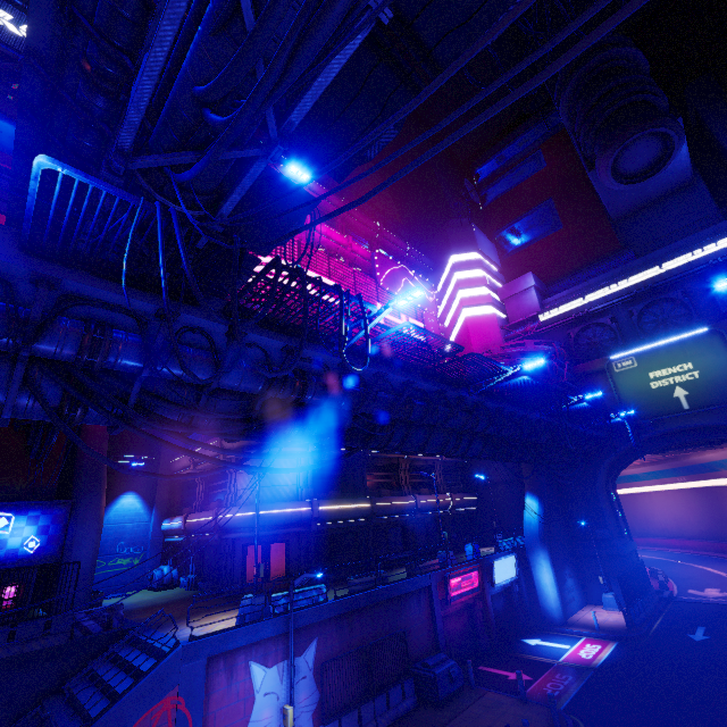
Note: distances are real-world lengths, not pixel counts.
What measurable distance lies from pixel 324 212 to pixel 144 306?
30.8 metres

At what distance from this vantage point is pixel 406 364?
12.9m

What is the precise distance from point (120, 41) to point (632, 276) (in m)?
37.7

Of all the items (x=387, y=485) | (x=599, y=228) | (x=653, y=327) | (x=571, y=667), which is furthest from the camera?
(x=599, y=228)

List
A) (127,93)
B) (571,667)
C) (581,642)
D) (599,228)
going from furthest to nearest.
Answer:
(599,228) > (581,642) > (571,667) > (127,93)

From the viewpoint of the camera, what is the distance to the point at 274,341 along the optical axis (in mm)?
9211

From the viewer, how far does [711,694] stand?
1509cm

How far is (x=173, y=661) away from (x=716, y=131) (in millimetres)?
57829

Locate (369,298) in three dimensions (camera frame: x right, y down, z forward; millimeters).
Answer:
(554, -5789, 32219)

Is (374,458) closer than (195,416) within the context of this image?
No

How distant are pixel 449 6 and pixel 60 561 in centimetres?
2811

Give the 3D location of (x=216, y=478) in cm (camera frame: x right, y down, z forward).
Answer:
(-1046, 820, 2586)

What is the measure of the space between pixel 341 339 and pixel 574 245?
155 feet

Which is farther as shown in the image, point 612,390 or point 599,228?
point 599,228

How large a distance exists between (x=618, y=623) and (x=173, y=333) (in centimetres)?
3201

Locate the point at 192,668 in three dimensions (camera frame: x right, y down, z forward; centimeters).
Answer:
(-525, 936, 1116)

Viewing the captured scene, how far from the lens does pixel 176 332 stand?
26.5 ft

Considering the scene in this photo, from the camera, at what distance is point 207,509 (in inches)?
998

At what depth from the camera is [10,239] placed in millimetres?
6008

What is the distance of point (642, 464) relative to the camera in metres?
52.3

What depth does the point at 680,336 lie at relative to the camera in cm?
2723

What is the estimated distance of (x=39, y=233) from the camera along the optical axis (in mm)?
13555

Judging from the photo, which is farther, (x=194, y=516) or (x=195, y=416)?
(x=194, y=516)
